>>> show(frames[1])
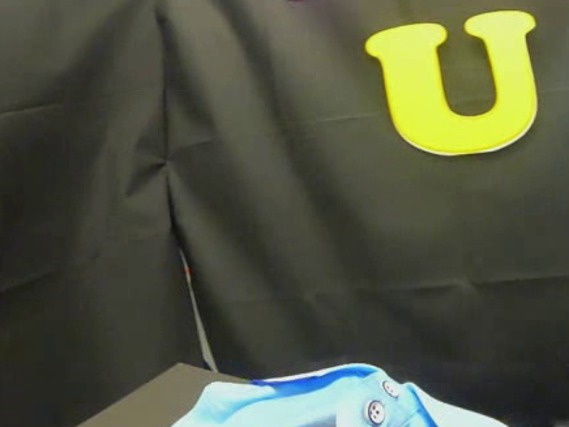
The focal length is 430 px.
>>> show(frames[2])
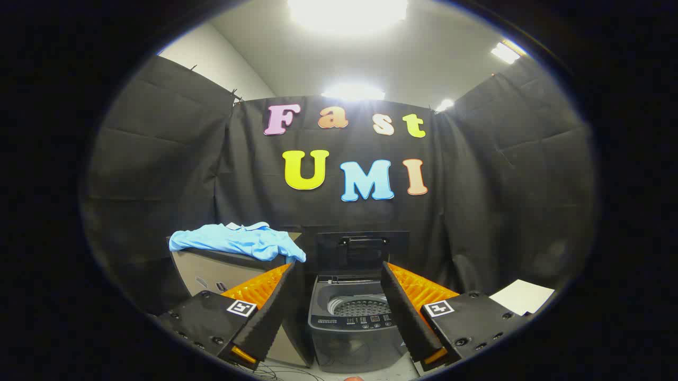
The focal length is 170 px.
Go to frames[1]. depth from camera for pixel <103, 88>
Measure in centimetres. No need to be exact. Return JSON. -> {"result_cm": 85}
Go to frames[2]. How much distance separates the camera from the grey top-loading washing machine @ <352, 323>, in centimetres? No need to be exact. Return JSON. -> {"result_cm": 36}
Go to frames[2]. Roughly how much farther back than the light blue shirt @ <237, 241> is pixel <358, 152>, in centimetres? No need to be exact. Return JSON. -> {"result_cm": 83}
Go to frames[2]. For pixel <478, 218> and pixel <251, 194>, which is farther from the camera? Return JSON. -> {"result": "pixel <251, 194>"}
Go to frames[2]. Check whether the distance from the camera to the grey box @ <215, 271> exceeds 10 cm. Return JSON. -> {"result": true}
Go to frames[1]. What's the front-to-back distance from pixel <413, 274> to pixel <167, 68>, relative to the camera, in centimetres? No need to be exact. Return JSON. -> {"result_cm": 13}
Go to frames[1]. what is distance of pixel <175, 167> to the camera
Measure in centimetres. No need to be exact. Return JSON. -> {"result_cm": 92}
